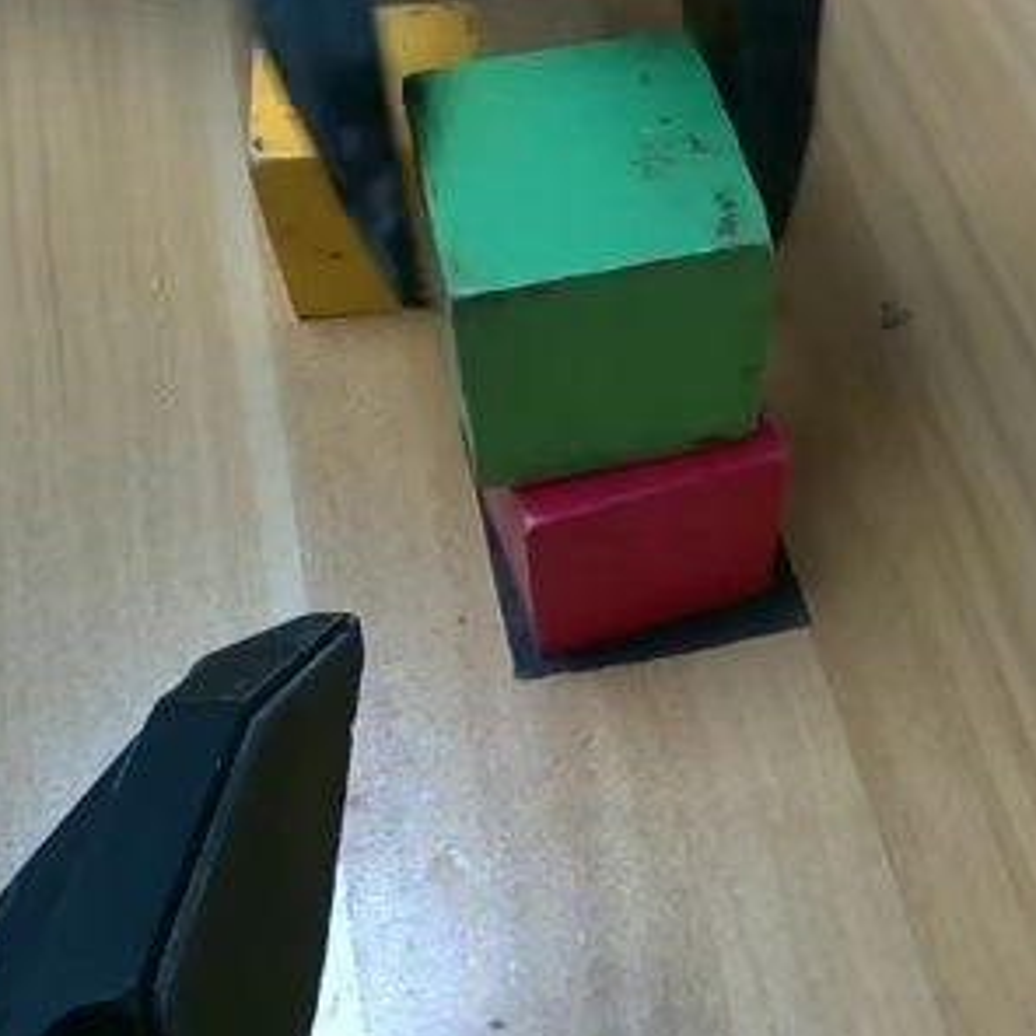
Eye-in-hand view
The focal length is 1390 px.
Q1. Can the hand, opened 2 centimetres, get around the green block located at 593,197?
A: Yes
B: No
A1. B: No

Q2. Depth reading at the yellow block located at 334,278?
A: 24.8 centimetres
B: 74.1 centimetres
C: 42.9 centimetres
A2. A: 24.8 centimetres

